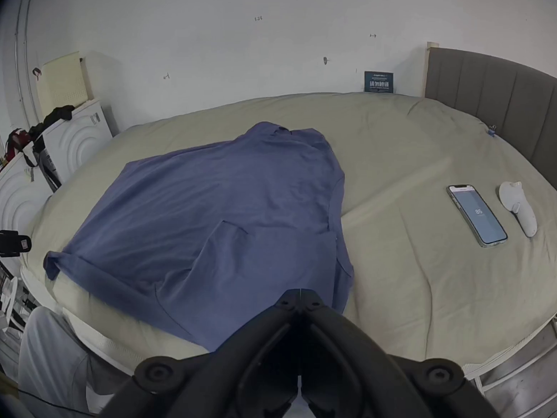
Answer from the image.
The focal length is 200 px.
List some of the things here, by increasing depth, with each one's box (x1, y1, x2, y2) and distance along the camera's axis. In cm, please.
blue shirt: [44, 122, 353, 350], 26.8 cm
dark blue card: [364, 71, 394, 93], 98.9 cm

